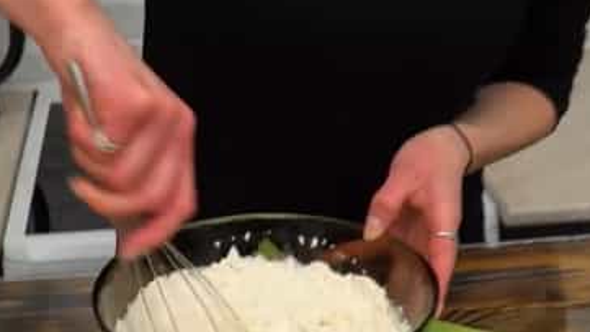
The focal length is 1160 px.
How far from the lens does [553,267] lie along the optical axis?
115 cm

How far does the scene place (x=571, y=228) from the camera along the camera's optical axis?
164 centimetres

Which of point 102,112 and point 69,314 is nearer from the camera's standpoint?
point 102,112

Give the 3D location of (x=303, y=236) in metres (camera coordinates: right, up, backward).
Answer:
(0.01, -0.06, -1.05)

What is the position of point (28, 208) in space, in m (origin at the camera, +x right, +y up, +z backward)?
(-0.38, -0.06, -1.62)

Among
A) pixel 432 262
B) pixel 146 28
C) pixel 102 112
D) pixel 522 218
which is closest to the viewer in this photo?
pixel 102 112

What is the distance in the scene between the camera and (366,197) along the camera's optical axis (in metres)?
1.35

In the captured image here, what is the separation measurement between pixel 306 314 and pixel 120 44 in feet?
0.98

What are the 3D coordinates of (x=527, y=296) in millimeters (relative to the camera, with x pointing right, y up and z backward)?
(218, -123, -1106)

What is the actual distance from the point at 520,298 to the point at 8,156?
95 cm

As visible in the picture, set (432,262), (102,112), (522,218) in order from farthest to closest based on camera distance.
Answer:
(522,218) → (432,262) → (102,112)

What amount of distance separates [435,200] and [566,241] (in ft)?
0.76

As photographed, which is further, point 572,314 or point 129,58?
point 572,314

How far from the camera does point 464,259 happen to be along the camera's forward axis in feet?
3.88

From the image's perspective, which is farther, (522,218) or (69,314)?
(522,218)

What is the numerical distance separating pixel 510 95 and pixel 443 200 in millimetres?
322

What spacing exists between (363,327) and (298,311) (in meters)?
0.06

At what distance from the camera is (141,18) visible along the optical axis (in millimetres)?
2055

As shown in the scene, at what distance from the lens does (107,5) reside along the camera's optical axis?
6.70 feet

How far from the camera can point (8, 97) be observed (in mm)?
2020

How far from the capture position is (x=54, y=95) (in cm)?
207

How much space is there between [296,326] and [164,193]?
0.24m

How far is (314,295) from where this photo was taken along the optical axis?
0.95 m
